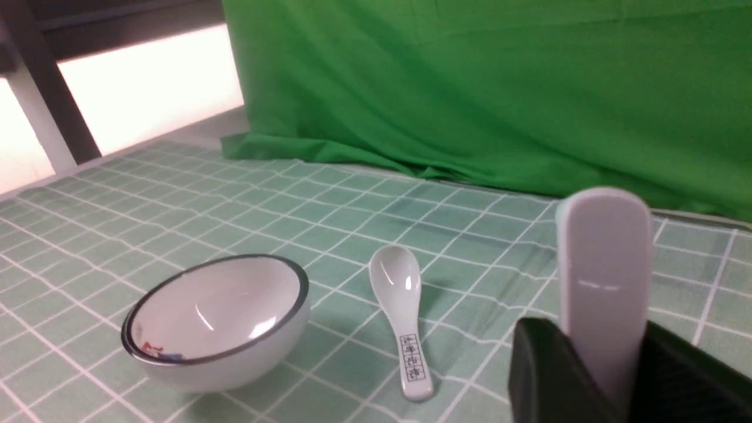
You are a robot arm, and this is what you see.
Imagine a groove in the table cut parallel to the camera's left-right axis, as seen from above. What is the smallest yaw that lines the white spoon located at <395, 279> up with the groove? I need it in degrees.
80
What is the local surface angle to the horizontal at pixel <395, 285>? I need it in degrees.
24
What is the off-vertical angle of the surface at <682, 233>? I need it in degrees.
90
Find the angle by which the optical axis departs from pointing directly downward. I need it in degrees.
64
